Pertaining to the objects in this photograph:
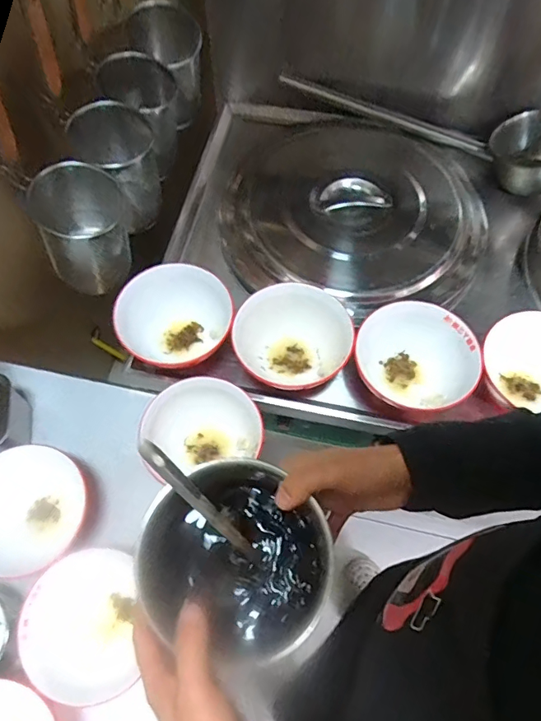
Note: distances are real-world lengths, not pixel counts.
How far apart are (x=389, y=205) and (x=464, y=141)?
20.0cm

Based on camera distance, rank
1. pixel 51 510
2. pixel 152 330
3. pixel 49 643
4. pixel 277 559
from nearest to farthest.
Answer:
pixel 277 559 < pixel 49 643 < pixel 51 510 < pixel 152 330

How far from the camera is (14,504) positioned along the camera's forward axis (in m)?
0.642

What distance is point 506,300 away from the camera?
784mm

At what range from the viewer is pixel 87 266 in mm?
729

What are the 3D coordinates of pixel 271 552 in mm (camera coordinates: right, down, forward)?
(1, 179, 421)

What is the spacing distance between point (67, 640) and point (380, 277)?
0.674m

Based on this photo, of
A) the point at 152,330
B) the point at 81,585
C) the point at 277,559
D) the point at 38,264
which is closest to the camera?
the point at 277,559

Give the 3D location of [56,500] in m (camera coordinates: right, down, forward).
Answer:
(-0.314, 0.207, 0.667)

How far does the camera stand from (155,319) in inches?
29.58

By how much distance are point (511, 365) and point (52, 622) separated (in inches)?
28.54

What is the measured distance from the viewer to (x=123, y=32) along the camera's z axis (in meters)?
0.784

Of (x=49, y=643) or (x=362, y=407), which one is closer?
(x=49, y=643)

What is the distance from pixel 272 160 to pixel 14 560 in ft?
2.815

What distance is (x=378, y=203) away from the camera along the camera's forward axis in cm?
82.0

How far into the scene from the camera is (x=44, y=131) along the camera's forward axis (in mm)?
905

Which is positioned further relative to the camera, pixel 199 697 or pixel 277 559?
pixel 277 559

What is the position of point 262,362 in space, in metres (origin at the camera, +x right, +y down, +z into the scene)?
(-0.013, 0.005, 0.728)

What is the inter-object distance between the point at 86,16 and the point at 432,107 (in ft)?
1.953

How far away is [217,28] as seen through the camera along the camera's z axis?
0.900m

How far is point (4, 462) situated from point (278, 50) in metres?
0.876

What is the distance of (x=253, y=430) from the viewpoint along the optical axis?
713 mm

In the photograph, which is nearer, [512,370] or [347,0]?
[512,370]
